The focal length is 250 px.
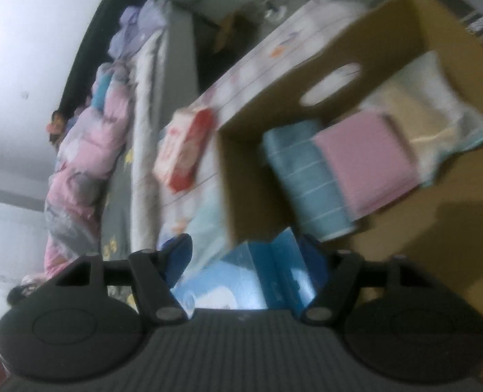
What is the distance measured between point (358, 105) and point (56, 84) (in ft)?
8.38

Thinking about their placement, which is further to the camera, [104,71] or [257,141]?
[104,71]

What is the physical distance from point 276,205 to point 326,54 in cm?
18.6

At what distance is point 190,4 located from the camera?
1352mm

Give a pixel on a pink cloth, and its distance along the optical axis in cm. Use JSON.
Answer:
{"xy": [366, 162], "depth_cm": 25.0}

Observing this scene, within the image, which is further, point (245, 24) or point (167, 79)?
point (245, 24)

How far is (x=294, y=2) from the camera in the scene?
1070 mm

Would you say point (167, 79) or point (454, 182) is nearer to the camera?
point (454, 182)

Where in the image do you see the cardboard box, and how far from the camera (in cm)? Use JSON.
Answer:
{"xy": [240, 176], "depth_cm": 30.1}

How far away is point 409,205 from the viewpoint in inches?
9.00

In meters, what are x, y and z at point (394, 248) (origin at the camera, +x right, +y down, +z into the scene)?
(0.159, 0.056, 0.228)

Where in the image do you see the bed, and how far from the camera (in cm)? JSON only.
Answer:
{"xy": [145, 125], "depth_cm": 75.5}

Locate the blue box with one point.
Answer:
(257, 274)

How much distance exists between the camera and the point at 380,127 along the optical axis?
0.24 meters

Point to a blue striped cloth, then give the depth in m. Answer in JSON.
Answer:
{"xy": [308, 190], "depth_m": 0.288}

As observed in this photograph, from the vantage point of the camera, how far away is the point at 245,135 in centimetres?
31.8

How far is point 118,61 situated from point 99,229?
39.68 inches

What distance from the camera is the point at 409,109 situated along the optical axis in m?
0.22

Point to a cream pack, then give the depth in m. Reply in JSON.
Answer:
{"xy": [421, 108], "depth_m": 0.207}

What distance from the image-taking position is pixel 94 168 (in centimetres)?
98.0

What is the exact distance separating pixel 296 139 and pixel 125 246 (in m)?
0.59

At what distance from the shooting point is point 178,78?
98.7cm

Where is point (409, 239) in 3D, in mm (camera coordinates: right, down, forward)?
(173, 48, 219)
